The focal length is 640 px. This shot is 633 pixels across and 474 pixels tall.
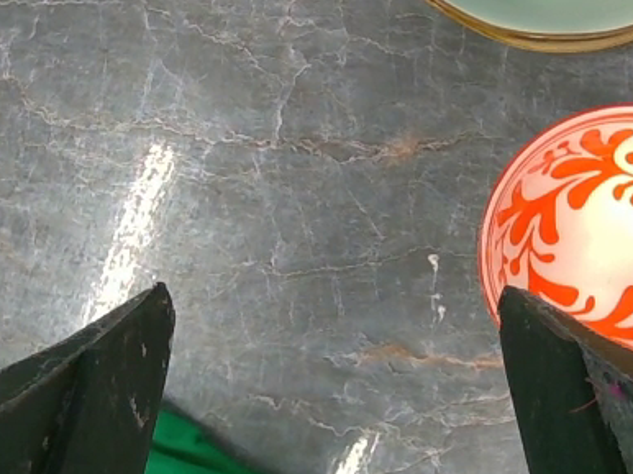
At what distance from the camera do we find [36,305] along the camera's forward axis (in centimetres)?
33.8

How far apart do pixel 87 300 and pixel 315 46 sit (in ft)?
0.568

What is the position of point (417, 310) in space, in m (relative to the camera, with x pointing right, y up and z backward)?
(0.049, -0.036, -0.312)

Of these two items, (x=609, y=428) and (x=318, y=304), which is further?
(x=318, y=304)

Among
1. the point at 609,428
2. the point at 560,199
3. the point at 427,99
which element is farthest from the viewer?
the point at 427,99

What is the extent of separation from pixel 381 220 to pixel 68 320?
0.169m

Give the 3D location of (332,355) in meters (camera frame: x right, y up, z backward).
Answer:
(0.008, -0.058, -0.319)

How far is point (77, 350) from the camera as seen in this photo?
0.107m

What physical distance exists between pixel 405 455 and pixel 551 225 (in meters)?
0.132

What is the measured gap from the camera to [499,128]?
0.993 ft

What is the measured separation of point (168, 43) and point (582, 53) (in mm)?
203

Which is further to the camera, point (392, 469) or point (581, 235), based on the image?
point (392, 469)

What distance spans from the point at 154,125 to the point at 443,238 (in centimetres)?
15.5

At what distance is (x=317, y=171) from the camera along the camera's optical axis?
315mm

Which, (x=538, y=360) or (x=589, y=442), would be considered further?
(x=538, y=360)

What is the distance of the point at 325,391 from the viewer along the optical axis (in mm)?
320

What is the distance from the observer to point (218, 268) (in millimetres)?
324

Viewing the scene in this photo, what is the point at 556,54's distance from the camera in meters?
0.297

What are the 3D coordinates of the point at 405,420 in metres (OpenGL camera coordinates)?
(0.044, -0.090, -0.316)

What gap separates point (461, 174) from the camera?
306 millimetres

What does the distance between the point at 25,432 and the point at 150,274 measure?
25.2cm

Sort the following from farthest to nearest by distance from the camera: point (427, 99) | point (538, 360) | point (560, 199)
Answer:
1. point (427, 99)
2. point (560, 199)
3. point (538, 360)

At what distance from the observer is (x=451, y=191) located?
0.307 m
